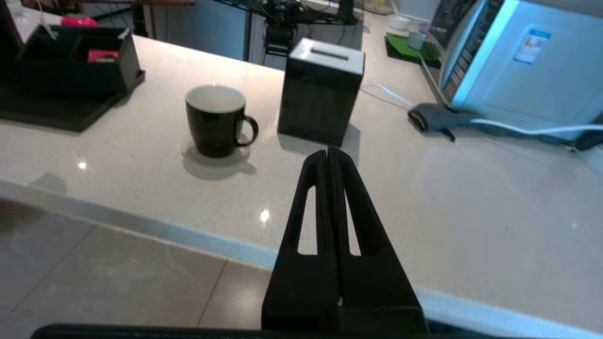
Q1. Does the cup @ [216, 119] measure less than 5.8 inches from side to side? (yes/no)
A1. Yes.

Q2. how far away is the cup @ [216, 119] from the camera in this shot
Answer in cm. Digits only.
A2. 44.1

